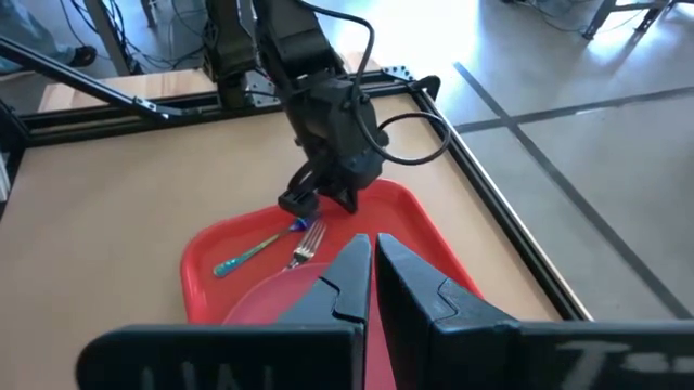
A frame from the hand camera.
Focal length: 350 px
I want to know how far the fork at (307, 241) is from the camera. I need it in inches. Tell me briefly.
Around 20.3 in.
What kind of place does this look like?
It looks like a robotics workspace, with a robot arm over a tan tabletop edged by a black metal frame.
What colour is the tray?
Red
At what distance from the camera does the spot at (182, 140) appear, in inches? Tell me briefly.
Close to 25.2 in.
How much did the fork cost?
The photo can't tell us what the fork cost.
